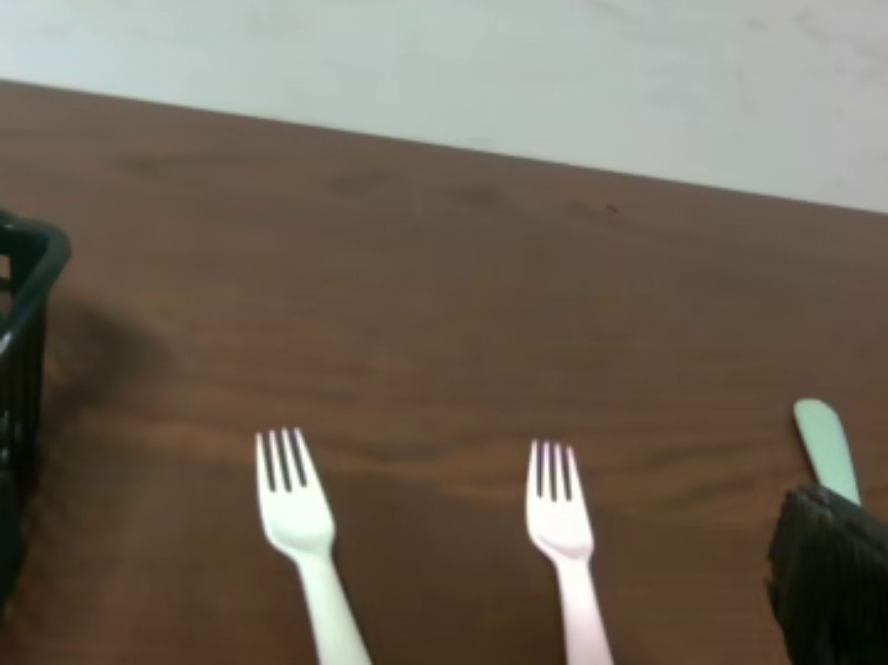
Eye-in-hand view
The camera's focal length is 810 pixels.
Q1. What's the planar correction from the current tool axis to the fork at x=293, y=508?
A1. 3.7 centimeters left, then 14.7 centimeters down.

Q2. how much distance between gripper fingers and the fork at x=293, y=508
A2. 22.4 centimeters.

